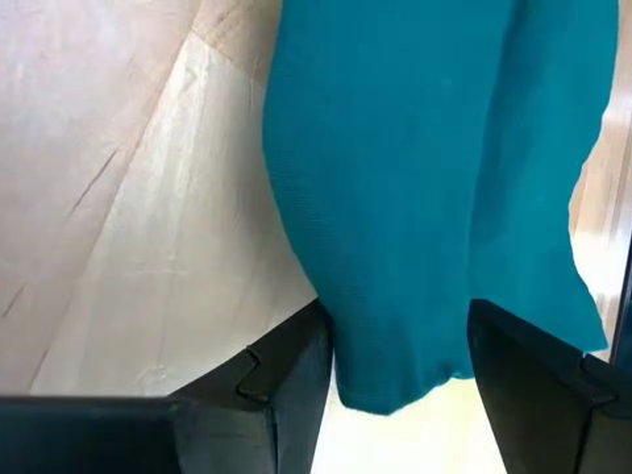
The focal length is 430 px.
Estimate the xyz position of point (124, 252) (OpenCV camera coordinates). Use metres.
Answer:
(-0.039, 0.003, 0.092)

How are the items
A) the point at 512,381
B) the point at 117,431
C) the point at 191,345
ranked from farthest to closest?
the point at 191,345, the point at 512,381, the point at 117,431

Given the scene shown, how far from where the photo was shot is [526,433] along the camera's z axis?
0.072 m

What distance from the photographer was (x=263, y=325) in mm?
117

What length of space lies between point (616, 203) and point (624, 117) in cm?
7.9

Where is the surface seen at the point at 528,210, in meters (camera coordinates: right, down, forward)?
(0.103, -0.013, 0.196)

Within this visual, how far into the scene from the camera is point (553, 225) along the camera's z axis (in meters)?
0.213

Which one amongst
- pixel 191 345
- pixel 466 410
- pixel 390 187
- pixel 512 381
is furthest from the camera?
pixel 466 410

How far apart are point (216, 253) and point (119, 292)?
0.075 feet

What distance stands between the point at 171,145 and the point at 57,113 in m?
0.021

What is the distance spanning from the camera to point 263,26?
110mm

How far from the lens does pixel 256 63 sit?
10.9cm

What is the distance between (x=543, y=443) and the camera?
0.217ft

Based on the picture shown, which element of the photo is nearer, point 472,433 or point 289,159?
point 289,159

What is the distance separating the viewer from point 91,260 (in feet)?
0.290

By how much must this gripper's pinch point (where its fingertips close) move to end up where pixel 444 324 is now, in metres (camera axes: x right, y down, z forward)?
(0.024, 0.011, 0.039)

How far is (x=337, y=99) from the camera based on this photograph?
116mm

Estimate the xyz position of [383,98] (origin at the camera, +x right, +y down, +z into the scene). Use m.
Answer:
(0.021, -0.042, 0.128)

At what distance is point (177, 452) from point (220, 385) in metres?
0.026

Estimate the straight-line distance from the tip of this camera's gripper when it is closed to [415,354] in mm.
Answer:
25

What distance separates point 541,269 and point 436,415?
0.093 metres

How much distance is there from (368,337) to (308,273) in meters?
0.024

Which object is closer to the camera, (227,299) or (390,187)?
(227,299)

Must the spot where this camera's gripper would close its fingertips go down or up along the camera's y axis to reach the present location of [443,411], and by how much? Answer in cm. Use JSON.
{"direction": "down", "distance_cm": 5.8}

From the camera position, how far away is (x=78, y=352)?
8.8cm

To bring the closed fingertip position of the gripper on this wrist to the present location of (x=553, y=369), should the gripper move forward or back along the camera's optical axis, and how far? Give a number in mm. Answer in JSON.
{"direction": "back", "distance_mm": 43}

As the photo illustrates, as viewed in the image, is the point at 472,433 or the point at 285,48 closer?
the point at 285,48
